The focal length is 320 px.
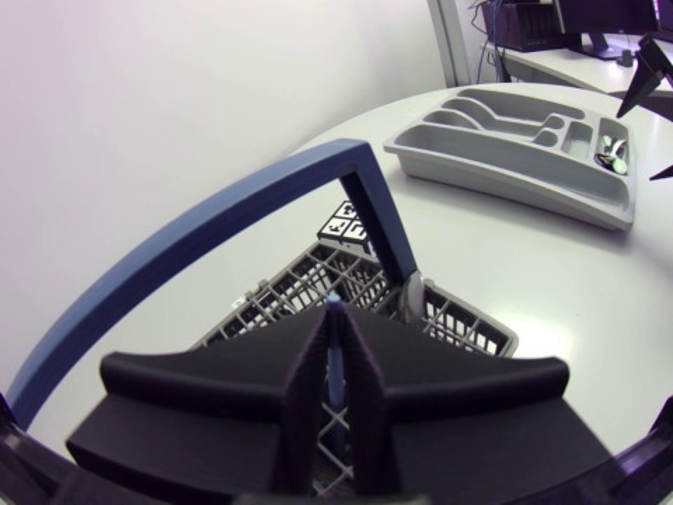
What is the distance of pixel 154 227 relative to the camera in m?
0.530

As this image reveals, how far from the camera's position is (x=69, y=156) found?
369 millimetres

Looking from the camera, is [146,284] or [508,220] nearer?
[146,284]

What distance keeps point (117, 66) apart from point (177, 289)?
15.63 inches

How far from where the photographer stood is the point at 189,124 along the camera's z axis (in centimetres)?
51.9

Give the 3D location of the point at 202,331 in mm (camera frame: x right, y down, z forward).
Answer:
(-164, 100, 360)

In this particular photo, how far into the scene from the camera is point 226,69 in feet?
1.734

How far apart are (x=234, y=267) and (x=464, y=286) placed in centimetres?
30.6

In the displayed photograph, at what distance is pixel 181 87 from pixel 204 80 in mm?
49

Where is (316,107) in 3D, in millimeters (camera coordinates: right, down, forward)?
(-50, -354, 720)

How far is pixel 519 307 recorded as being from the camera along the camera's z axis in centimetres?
25.6

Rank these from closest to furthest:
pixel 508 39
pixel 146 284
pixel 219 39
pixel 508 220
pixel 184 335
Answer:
pixel 146 284
pixel 508 220
pixel 184 335
pixel 219 39
pixel 508 39

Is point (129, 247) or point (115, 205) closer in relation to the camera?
point (115, 205)

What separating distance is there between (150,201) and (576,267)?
649mm

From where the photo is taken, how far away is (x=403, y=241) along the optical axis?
0.476 ft

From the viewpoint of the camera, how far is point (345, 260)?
20.3cm

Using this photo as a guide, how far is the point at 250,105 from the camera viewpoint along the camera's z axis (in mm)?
596
